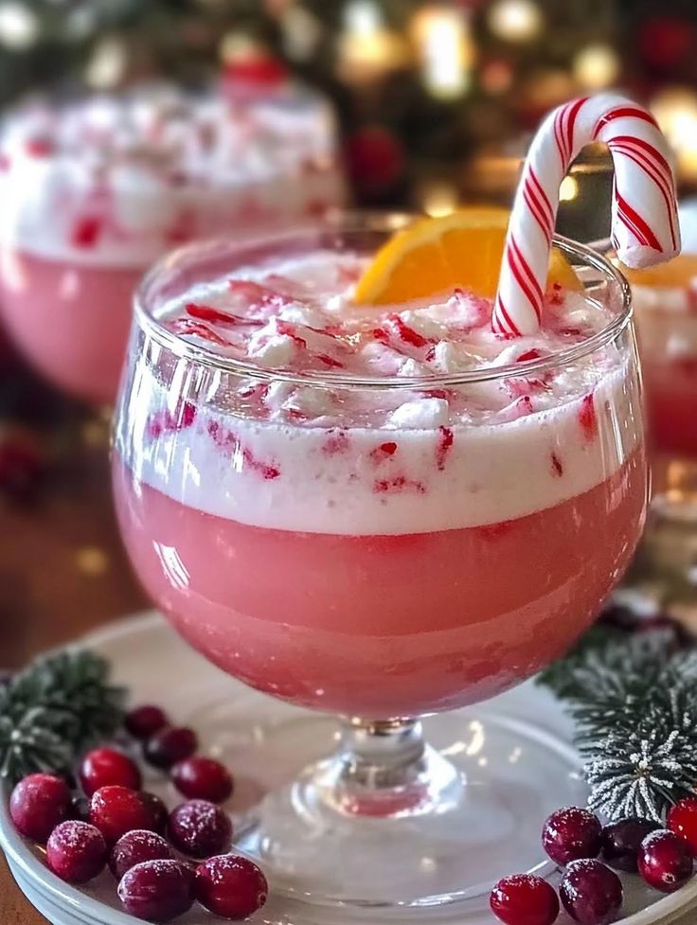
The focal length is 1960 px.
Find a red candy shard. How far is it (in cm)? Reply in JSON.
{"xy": [218, 315], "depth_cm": 40.0}
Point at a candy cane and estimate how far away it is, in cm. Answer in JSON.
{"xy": [628, 205], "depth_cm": 37.3}
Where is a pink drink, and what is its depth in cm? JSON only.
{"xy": [375, 489], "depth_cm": 36.4}
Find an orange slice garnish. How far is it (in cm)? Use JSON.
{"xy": [447, 259], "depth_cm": 41.4}
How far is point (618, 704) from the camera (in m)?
0.429
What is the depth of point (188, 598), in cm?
39.5
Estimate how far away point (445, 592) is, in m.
0.373
